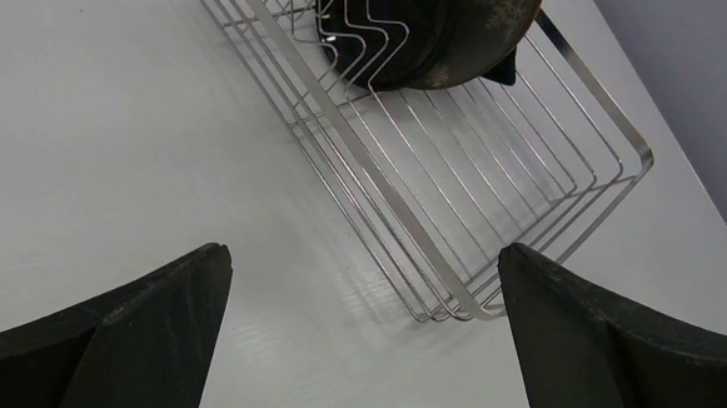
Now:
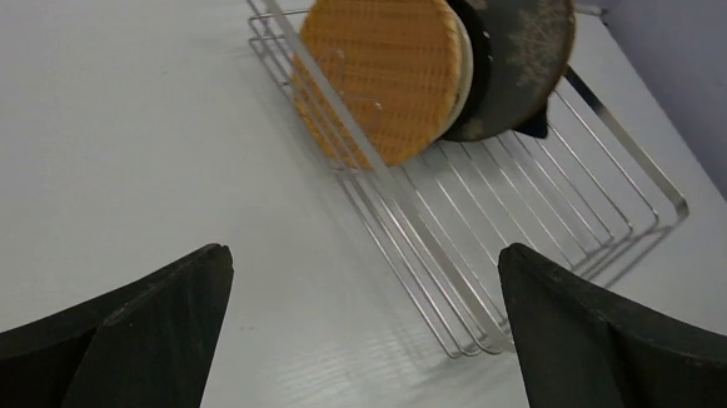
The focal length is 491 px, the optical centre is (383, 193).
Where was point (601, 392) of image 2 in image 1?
on the gripper
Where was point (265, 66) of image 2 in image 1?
[203, 4]
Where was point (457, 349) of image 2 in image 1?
[423, 311]
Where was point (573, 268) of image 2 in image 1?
[539, 220]
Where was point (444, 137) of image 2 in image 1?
[407, 84]
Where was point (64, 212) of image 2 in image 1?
out of view
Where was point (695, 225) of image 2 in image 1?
[654, 171]
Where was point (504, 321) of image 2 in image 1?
[471, 278]
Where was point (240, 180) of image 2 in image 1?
[181, 137]
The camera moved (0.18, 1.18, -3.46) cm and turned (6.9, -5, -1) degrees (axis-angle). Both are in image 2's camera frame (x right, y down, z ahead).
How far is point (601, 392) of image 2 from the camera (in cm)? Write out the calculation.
In image 1: it moves with the camera, so can't triangulate
Depth by eye: about 8.0 cm
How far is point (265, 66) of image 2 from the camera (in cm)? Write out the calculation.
In image 1: (203, 4)
Lens distortion: small
Corrected for the turn = (203, 4) rotated by (-6.9, 5, 1) degrees = (259, 71)
Parallax in x = 259 - 265 = -6 px, too small to triangulate
Depth by eye: about 50.2 cm
